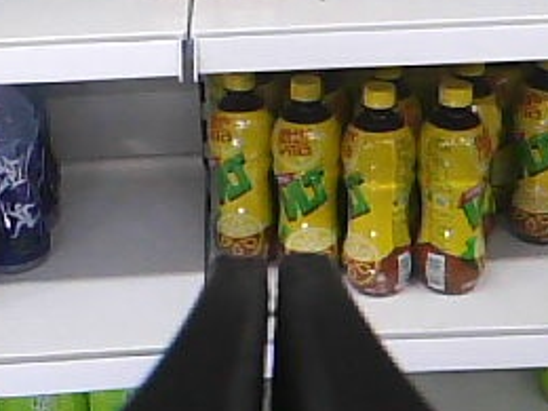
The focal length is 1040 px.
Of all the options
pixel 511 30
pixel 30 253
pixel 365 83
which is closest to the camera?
pixel 511 30

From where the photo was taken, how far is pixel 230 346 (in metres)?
0.10

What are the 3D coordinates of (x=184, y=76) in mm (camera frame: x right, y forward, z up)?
(-72, 818, 101)

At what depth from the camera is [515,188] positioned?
3.509 ft

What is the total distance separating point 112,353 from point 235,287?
2.870 ft

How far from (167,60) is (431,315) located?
1.178ft

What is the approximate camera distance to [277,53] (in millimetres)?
819

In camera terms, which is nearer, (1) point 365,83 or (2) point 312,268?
(2) point 312,268

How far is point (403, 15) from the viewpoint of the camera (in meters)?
0.83

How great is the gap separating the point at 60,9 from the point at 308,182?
28.0 cm

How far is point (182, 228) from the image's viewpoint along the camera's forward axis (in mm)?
1138

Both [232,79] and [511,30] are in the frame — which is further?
[232,79]

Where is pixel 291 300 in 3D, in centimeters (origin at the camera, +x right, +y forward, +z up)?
(0.2, 10.6, -0.9)

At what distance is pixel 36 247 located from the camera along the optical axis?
1079 mm

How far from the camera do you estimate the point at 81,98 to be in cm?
121.8

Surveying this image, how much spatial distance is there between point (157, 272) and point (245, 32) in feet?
1.11

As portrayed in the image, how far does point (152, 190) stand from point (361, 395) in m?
1.13

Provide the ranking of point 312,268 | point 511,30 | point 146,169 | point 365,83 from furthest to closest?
point 146,169, point 365,83, point 511,30, point 312,268

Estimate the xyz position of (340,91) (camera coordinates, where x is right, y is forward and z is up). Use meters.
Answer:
(0.062, 0.972, 0.106)

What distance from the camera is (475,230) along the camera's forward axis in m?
0.98

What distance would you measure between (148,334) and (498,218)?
383mm

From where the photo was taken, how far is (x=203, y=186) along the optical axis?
120.8 cm

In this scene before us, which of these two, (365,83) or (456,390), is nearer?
(365,83)
